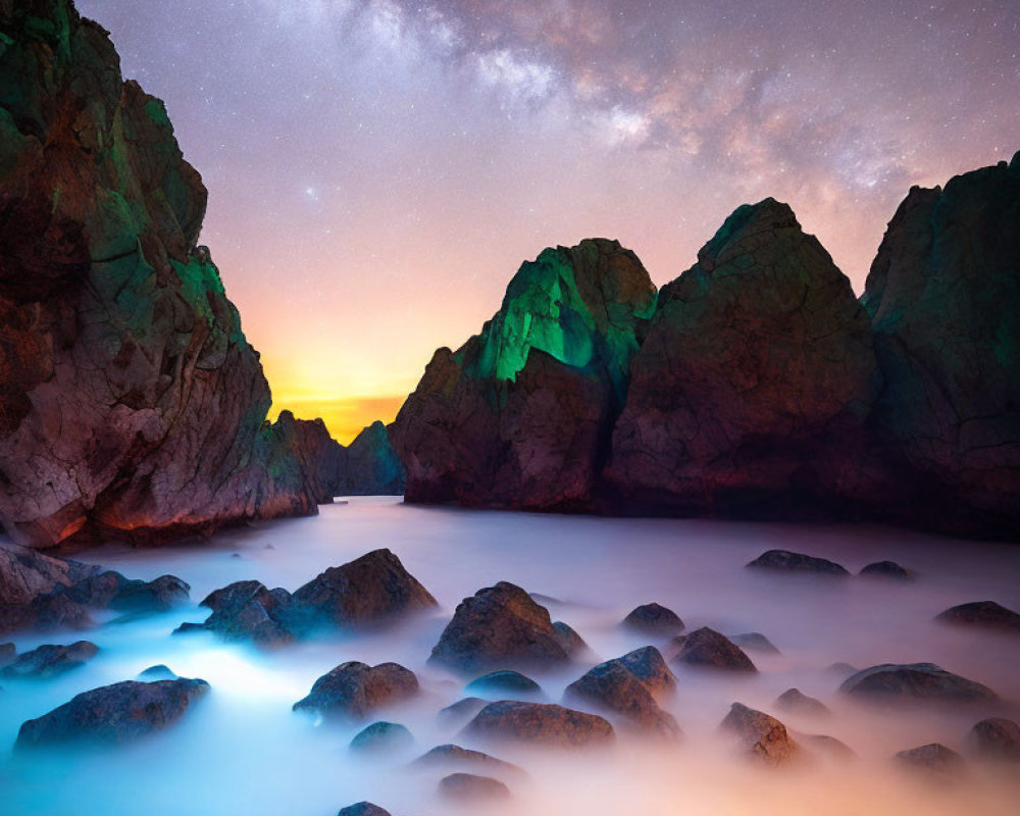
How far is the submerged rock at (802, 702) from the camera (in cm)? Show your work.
Opposite edges: (779, 695), (828, 715)
Real size ≈ 26.9 cm
Size in pixels = √((828 - 779)² + (715 - 695)²) = 53 px
Focal length ≈ 550 px
Depth = focal length × real size / size in pixels = 550 × 26.9 / 53 = 279.2 cm
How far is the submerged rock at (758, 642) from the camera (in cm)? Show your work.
Opposite edges: (731, 639), (779, 650)
Real size ≈ 33.6 cm
Size in pixels = √((779 - 731)² + (650 - 639)²) = 49 px
Depth = focal length × real size / size in pixels = 550 × 33.6 / 49 = 377.1 cm
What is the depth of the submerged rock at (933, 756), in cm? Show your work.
Opposite edges: (895, 756), (963, 765)
Real size ≈ 28.1 cm
Size in pixels = √((963 - 895)² + (765 - 756)²) = 69 px
Depth = focal length × real size / size in pixels = 550 × 28.1 / 69 = 224.0 cm
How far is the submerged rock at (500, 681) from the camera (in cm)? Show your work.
Opposite edges: (468, 683), (541, 689)
Real size ≈ 38.0 cm
Size in pixels = √((541 - 468)² + (689 - 683)²) = 73 px
Depth = focal length × real size / size in pixels = 550 × 38.0 / 73 = 286.3 cm
